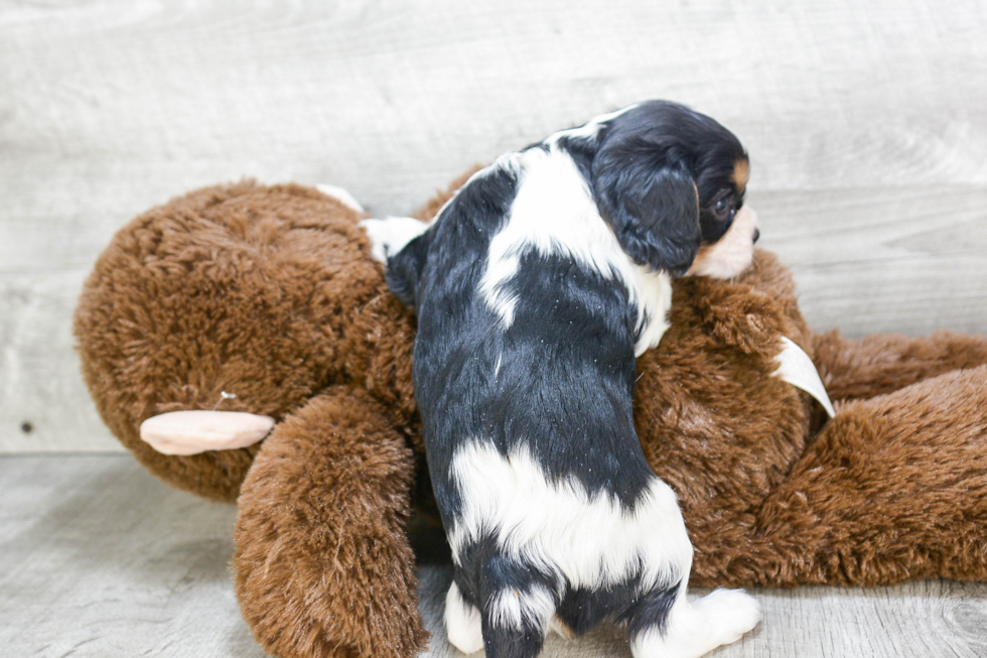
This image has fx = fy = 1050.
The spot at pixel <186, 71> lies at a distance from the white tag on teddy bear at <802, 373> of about 17.9 in.
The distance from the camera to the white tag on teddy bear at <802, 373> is 21.8 in.
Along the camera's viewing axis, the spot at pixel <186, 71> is 28.3 in out.
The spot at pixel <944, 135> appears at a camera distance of 26.3 in.
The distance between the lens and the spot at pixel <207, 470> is 23.7 in.
